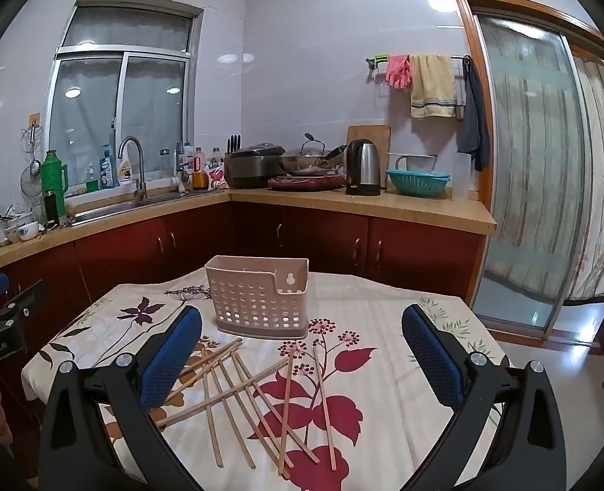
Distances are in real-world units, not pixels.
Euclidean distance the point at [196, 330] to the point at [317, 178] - 1.047 m
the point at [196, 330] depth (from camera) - 0.106 m
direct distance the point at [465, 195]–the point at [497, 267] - 0.726 m
